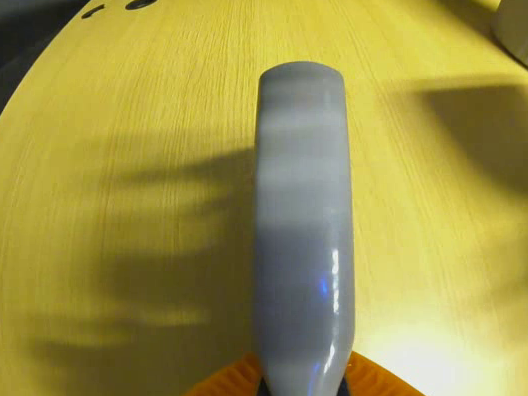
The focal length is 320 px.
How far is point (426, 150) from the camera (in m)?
0.23
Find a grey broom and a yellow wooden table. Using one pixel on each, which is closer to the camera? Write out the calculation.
Grey broom: pixel (303, 239), depth ~ 10.4 cm
Yellow wooden table: pixel (127, 169), depth ~ 21.6 cm
Compare the depths: 10.4 < 21.6
Answer: grey broom
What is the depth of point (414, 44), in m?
0.30
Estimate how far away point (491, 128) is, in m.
0.25
